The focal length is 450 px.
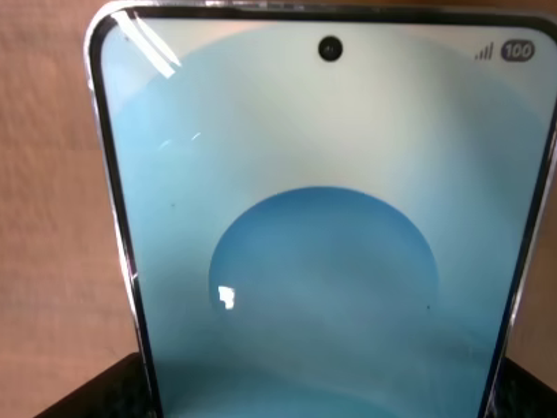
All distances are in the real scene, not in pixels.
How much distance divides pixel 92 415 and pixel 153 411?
0.84 inches

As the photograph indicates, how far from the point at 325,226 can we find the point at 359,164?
11 millimetres

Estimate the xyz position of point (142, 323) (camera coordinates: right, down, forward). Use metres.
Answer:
(-0.024, 0.020, 0.081)

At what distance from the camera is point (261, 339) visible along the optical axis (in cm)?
7.9

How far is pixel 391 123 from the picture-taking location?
0.207 feet

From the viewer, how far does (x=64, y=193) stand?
89 mm

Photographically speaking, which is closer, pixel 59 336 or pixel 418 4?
pixel 418 4

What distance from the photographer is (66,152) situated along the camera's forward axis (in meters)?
0.09

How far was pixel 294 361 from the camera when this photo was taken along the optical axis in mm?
80

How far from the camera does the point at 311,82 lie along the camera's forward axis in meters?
0.06

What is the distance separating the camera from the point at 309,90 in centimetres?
6.3

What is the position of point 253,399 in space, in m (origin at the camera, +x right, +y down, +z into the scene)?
(-0.005, 0.037, 0.084)

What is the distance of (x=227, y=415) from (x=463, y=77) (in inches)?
2.90

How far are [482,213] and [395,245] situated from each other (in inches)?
0.57

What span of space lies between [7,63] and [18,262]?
0.04m

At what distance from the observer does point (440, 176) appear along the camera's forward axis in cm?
6.5

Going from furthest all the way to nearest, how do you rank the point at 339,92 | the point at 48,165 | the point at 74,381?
the point at 74,381
the point at 48,165
the point at 339,92

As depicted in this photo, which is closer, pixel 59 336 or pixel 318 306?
pixel 318 306

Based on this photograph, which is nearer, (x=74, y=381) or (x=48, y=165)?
(x=48, y=165)

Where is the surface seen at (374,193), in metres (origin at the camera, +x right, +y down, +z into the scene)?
(0.015, -0.002, 0.067)

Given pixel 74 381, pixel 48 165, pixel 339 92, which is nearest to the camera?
pixel 339 92

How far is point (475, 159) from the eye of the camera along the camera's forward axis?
0.209 ft

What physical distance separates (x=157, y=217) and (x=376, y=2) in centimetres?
4.9
